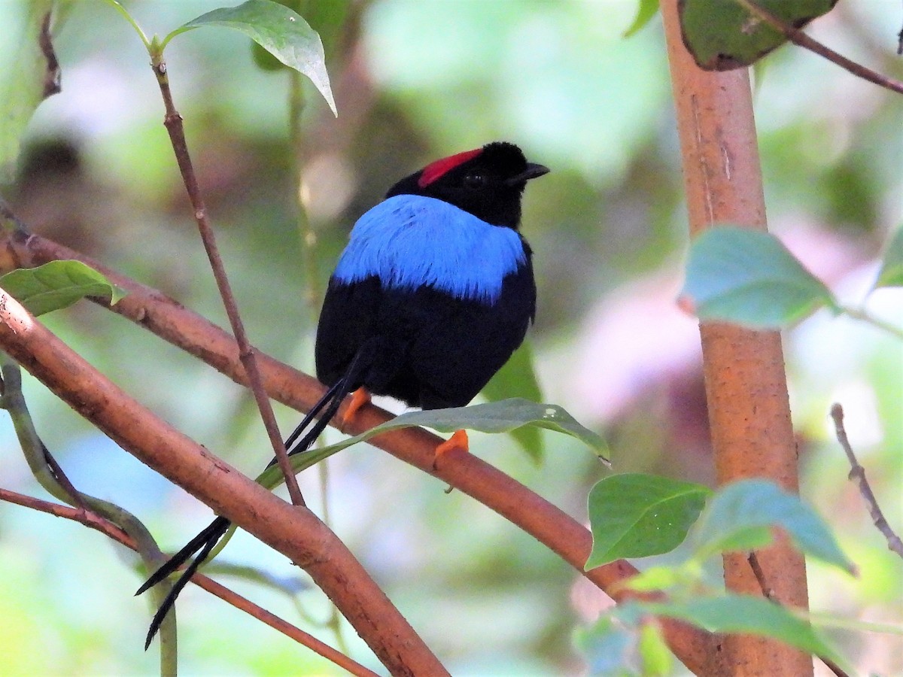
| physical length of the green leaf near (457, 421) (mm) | 85 |
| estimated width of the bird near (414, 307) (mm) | 62 |
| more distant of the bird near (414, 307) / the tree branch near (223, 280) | bird |
